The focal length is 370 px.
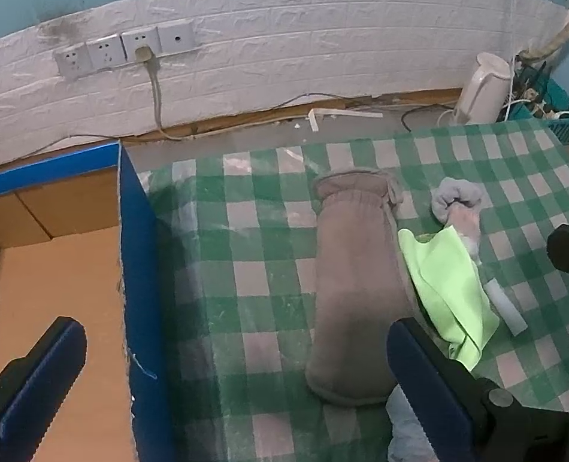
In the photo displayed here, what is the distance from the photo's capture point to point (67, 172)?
0.910ft

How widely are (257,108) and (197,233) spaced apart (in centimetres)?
71.2

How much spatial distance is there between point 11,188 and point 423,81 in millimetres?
1096

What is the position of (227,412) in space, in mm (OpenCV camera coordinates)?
(-39, 139, 254)

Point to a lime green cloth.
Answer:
(453, 289)

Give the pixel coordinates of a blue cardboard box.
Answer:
(147, 307)

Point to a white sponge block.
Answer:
[507, 307]

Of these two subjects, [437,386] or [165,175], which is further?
[165,175]

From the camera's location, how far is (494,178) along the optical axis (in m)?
0.430

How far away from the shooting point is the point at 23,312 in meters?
0.300

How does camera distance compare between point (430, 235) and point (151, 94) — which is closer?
point (430, 235)

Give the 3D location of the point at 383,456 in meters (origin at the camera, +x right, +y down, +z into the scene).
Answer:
(0.085, 0.180, 0.248)

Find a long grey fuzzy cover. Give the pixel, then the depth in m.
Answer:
[351, 283], 0.297 m

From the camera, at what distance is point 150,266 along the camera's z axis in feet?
0.976

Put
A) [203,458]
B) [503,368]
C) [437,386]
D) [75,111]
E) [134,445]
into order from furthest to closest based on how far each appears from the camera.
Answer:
[75,111] → [503,368] → [203,458] → [134,445] → [437,386]

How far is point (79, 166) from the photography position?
0.908ft

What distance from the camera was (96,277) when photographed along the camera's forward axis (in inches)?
12.85

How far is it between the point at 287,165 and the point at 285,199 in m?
0.042

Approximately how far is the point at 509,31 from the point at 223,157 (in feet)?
3.623

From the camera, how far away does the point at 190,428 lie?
25.2 cm

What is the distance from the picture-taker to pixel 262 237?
35.3 centimetres
